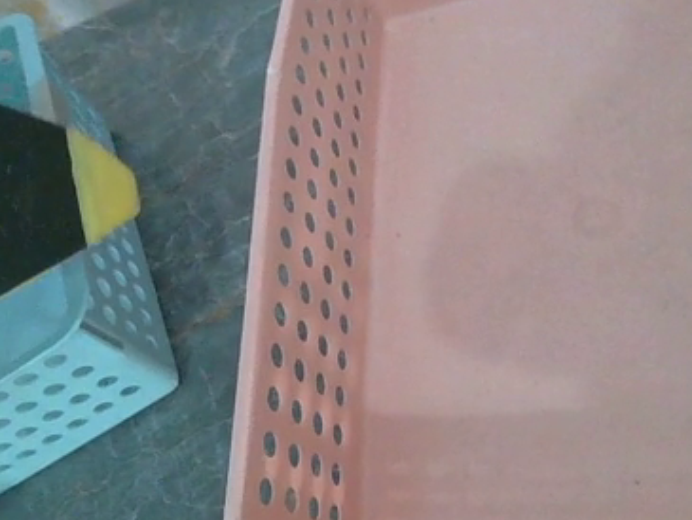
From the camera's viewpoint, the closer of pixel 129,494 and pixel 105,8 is pixel 129,494.
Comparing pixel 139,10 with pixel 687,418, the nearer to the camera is pixel 687,418.
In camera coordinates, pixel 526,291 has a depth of 29.3 centimetres.
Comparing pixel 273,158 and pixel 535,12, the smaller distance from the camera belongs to pixel 273,158.
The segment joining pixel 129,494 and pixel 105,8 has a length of 33.3 centimetres.
